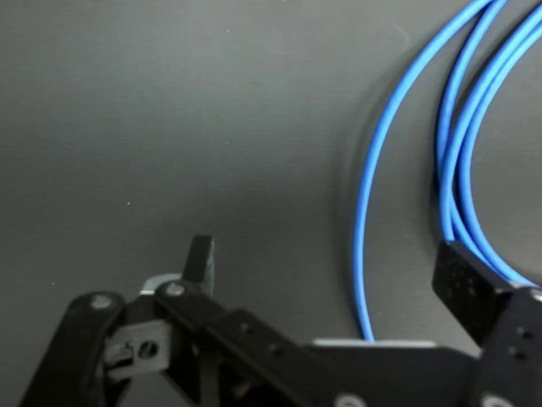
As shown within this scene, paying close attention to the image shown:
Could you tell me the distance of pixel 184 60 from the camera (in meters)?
0.212

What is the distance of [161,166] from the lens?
22.5 cm

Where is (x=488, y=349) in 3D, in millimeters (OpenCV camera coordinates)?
(45, 30, 89)

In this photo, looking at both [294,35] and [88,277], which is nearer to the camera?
[294,35]

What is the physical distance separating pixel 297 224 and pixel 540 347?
152 mm

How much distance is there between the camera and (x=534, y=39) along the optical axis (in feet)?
0.686

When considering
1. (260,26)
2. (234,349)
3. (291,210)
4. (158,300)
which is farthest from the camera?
(291,210)

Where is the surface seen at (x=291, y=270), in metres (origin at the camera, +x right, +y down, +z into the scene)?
(0.012, 0.039, 0.244)

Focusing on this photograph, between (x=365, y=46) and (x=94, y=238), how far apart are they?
182mm

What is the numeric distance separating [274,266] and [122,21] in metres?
0.155

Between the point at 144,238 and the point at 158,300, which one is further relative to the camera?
the point at 144,238

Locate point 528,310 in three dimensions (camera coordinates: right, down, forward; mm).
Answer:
(65, 27, 109)

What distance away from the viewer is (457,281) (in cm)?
14.8

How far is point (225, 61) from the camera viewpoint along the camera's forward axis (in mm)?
213

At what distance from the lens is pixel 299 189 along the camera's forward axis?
23.1cm

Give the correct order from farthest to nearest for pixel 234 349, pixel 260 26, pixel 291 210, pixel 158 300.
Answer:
pixel 291 210, pixel 260 26, pixel 158 300, pixel 234 349

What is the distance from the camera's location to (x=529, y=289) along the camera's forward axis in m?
0.124

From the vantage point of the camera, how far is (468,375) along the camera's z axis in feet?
0.275

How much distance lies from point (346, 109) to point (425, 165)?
5.3 cm

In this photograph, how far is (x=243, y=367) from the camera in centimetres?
8.3

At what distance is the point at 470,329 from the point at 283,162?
0.123 meters

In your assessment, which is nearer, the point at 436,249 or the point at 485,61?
the point at 485,61

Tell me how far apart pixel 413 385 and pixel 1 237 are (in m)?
0.239
